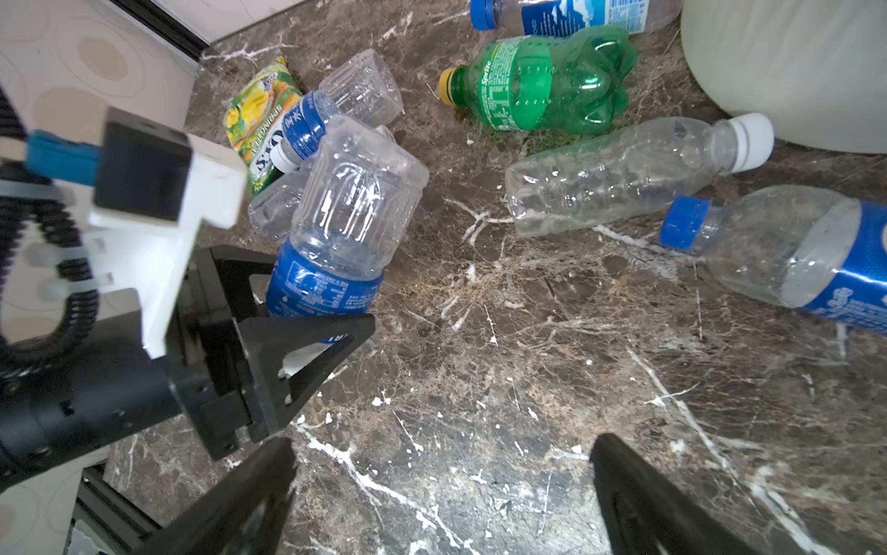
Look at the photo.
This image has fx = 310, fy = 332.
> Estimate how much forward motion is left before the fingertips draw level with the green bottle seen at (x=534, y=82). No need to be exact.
Approx. 19 centimeters.
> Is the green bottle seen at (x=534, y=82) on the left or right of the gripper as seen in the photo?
right
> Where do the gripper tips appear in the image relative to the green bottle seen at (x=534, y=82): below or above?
Below.
